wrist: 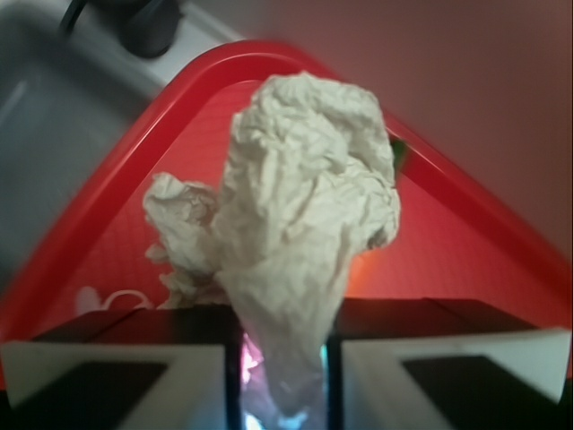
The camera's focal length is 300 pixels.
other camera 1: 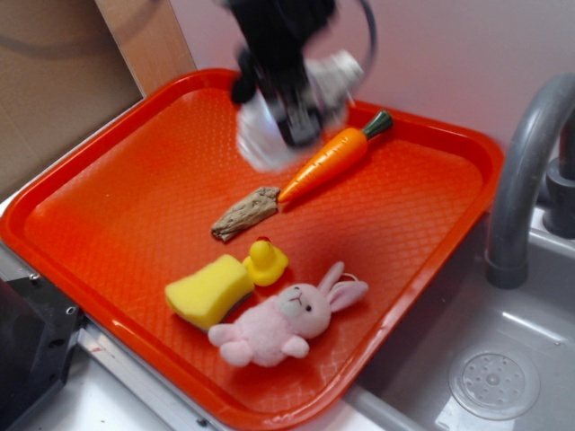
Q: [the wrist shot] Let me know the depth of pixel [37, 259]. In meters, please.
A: 0.143
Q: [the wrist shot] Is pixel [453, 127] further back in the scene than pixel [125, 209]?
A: yes
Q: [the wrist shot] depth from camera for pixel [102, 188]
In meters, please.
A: 0.152
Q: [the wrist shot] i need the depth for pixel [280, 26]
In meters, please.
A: 0.191
